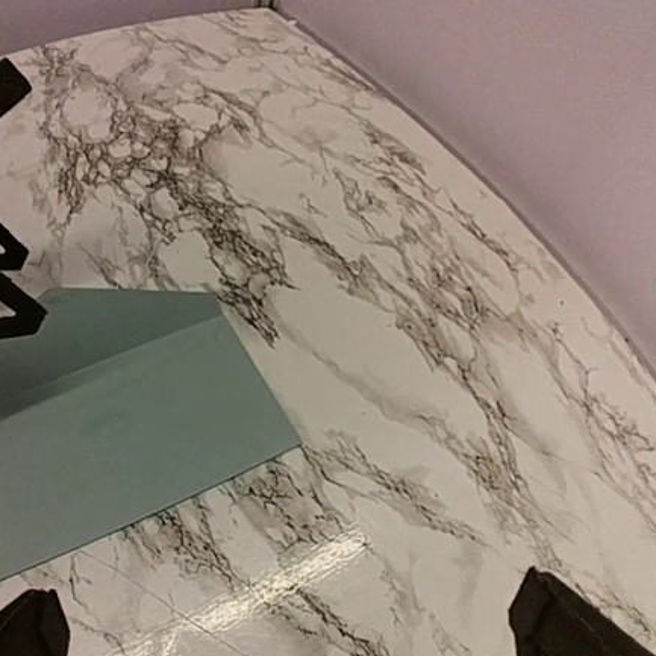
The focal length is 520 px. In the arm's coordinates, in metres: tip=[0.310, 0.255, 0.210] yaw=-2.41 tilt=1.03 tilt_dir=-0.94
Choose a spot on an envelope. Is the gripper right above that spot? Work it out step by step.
Envelope: pixel (81, 427)
Going straight down, the gripper lands at: (218, 645)
Gap right in the picture ~ -0.092 m
Gap up in the picture ~ 0.127 m
Picture right, in the arm's axes = (cos(yaw), sin(yaw)) = (cos(-2.41), sin(-2.41)) = (-0.744, -0.668)
Picture up, in the arm's axes = (-sin(yaw), cos(yaw)) = (0.668, -0.744)
Move = gap right * picture right + gap up * picture up = -0.092 * (-0.744, -0.668) + 0.127 * (0.668, -0.744) = (0.153, -0.033) m
Target = tip + move = (0.310, 0.255) + (0.153, -0.033) = (0.463, 0.222) m
Distance to move = sqrt(0.153**2 + (-0.033)**2) = 0.157 m
Lined up (within 0.02 m)? 0.157 >= 0.02, so no
